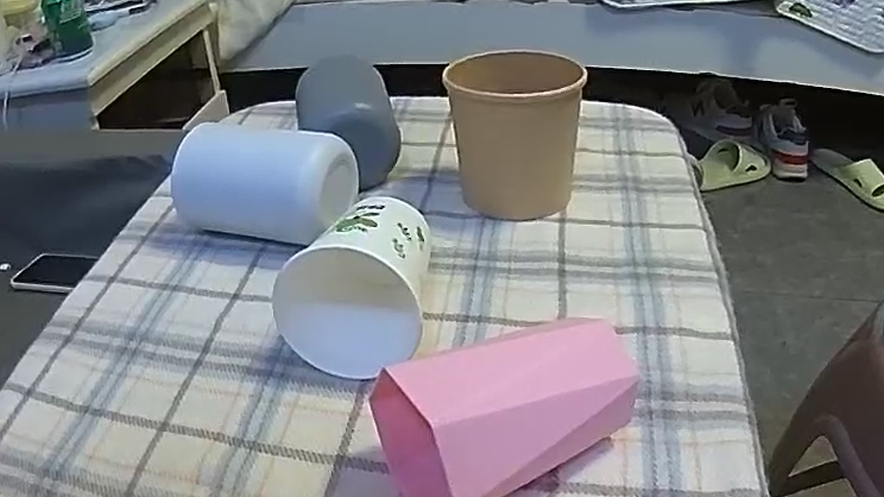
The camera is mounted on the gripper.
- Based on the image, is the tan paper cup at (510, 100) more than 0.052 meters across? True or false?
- true
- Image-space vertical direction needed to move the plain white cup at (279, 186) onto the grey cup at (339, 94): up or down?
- up
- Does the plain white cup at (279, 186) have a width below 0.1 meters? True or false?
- true
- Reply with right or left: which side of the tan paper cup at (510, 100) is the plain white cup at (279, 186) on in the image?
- left
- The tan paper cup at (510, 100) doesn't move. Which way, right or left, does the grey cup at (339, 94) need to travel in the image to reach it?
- right
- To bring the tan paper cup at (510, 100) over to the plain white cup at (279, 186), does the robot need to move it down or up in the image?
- down
